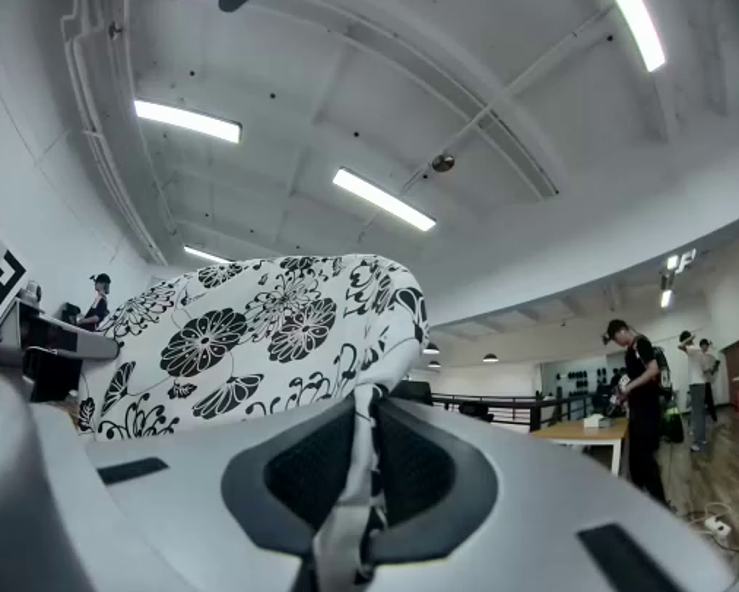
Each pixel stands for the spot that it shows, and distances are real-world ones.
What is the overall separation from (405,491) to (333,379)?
8.6 centimetres

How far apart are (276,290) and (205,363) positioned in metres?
0.100

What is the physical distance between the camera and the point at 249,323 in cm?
19.7

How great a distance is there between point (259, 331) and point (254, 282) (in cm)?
5.9

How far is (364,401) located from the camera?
98 millimetres

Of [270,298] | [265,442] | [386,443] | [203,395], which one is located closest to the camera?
[265,442]

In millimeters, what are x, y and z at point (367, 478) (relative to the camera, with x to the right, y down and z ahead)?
(-1, 89, 91)

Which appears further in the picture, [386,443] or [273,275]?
[273,275]

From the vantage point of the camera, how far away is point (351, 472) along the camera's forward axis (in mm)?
92

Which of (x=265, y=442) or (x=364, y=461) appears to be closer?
(x=265, y=442)

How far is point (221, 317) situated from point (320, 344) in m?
0.123

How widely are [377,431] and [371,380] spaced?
0.025m

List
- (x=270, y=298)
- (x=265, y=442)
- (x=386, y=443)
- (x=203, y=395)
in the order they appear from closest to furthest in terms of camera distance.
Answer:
1. (x=265, y=442)
2. (x=386, y=443)
3. (x=203, y=395)
4. (x=270, y=298)

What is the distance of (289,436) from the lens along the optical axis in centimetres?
6.5

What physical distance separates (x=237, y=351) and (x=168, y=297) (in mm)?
136

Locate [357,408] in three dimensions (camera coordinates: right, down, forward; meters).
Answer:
(-0.006, 0.053, 0.097)

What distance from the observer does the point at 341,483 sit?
89 mm

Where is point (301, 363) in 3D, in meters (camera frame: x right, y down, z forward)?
(-0.051, 0.051, 0.159)

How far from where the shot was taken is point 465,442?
6.2 centimetres

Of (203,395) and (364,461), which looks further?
(203,395)

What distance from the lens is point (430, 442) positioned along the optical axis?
2.56 inches

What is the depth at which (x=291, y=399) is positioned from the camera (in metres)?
0.150

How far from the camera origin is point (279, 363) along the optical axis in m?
0.164
